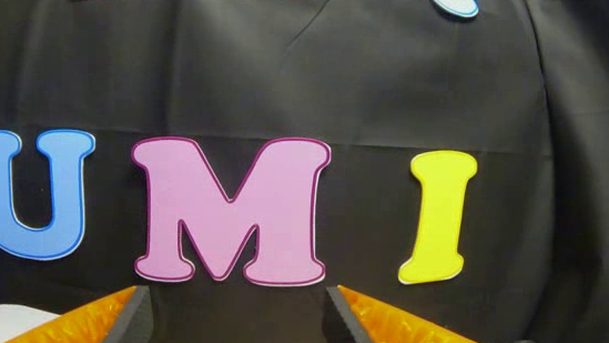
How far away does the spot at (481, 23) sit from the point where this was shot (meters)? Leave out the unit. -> 0.738
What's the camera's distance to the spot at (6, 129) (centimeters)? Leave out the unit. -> 52.2
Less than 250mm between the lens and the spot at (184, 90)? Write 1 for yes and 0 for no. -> 0
